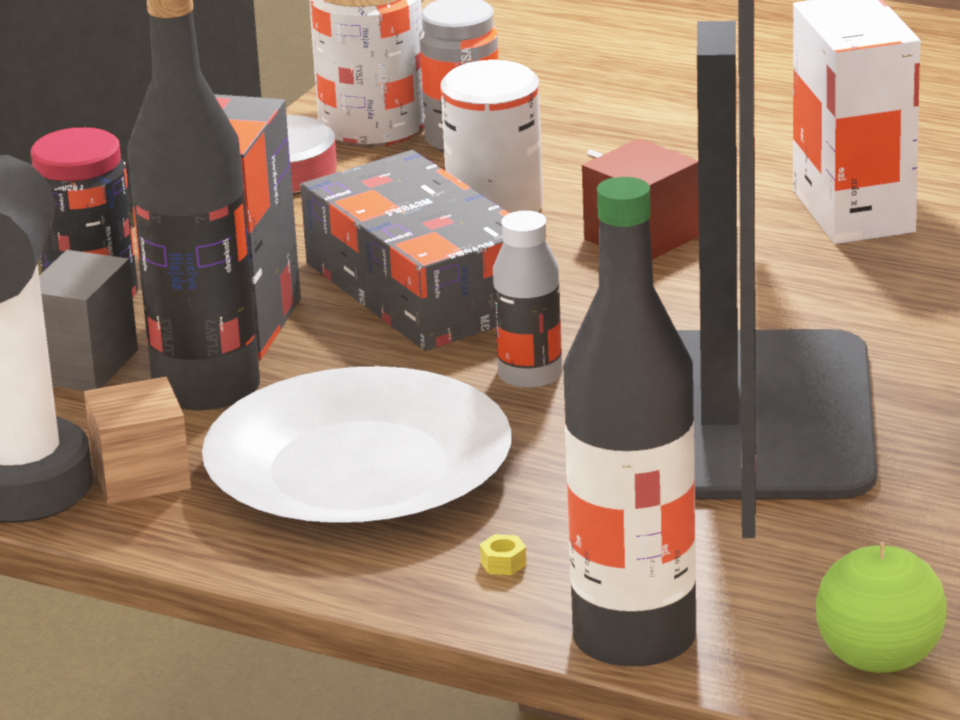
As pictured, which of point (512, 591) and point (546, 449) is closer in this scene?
point (512, 591)

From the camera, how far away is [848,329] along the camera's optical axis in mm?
2328

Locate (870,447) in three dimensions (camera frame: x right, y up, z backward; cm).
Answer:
(25.8, -5.8, -216.2)

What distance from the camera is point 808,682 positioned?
6.375 ft

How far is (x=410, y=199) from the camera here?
2.391 m

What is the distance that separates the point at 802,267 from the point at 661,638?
530mm

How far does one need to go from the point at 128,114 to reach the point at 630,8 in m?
1.690

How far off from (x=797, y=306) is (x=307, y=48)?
2723 mm

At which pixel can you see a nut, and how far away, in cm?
[503,554], 205.8 cm

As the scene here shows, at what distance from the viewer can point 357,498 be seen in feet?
7.036

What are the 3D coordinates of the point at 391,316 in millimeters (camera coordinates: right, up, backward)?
(-64, 31, -2356)

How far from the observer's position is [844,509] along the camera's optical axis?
6.935 feet

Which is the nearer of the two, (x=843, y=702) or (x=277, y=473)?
(x=843, y=702)

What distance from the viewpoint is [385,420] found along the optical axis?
223.3cm

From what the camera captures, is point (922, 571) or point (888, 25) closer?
point (922, 571)

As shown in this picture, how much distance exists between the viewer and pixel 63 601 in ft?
11.986

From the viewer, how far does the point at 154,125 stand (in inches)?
85.77

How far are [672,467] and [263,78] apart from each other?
3.073m
